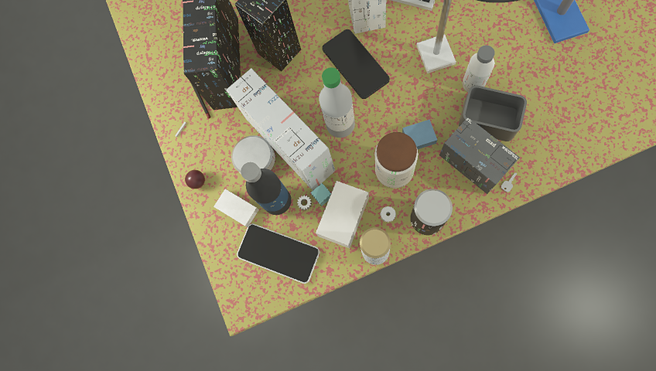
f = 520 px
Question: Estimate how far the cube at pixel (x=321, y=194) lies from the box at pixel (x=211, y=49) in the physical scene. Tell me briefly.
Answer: distance from the box at pixel (x=211, y=49) to the cube at pixel (x=321, y=194) is roughly 34.0 cm

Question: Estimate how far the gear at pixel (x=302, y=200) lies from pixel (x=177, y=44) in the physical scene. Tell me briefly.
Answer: distance from pixel (x=177, y=44) to the gear at pixel (x=302, y=200) is roughly 46.5 cm

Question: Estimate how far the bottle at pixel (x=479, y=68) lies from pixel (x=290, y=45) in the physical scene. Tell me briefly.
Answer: distance from pixel (x=290, y=45) to the bottle at pixel (x=479, y=68) is roughly 38.3 cm

